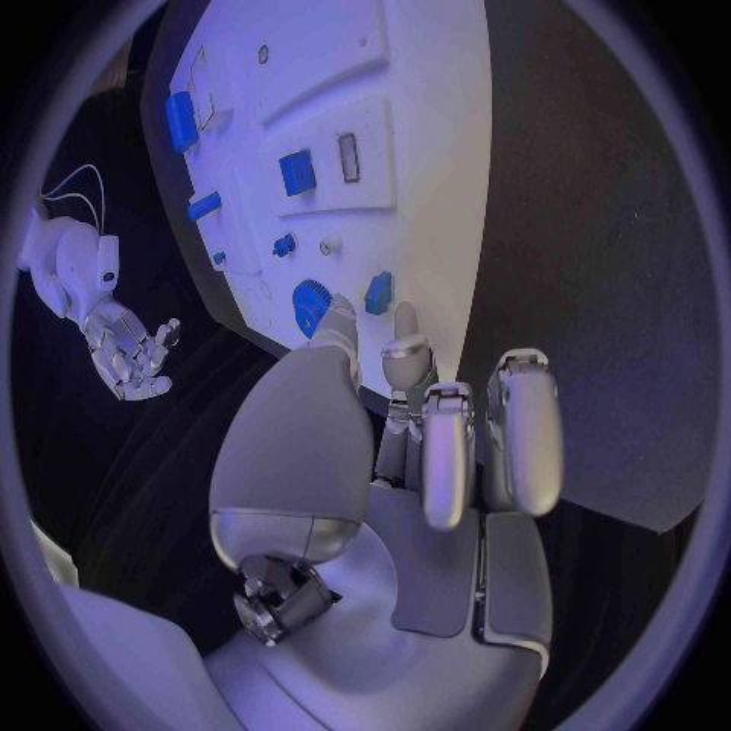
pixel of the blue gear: (311, 306)
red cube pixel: no red cube in view
